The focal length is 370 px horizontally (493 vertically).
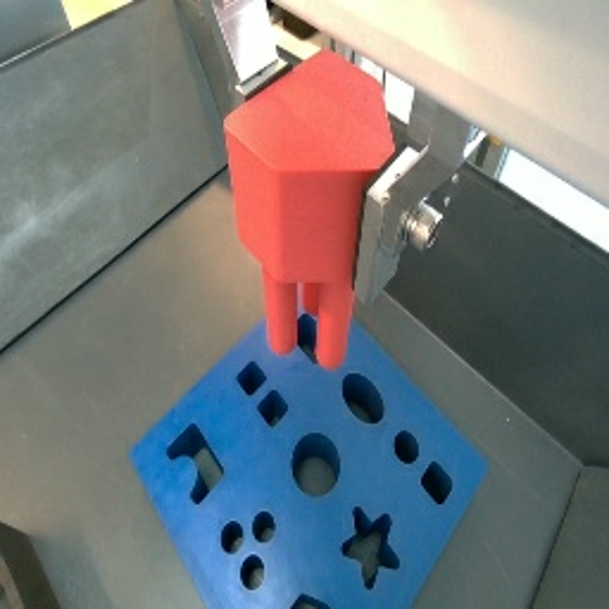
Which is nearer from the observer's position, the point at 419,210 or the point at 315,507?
the point at 419,210

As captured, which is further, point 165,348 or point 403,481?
point 165,348

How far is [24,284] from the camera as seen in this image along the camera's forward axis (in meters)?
0.44

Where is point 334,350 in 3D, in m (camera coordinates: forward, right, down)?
(0.165, 0.016, 0.016)

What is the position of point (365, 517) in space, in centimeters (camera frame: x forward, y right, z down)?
(30.7, 5.6, 13.3)

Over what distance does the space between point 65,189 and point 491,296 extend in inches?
19.68

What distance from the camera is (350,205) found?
11.5 centimetres

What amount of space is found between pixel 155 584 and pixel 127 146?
0.40 meters

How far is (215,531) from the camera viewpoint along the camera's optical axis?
0.30 m

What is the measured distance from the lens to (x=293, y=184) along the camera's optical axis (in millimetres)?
110

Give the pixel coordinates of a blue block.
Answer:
(331, 488)

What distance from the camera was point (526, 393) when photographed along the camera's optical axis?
1.250 feet

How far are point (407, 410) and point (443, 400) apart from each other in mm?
79

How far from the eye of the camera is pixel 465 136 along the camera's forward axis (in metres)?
0.09

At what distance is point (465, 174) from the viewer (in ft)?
1.08

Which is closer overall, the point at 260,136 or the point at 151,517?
the point at 260,136

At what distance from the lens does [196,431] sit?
348 mm

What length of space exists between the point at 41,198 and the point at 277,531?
1.324ft
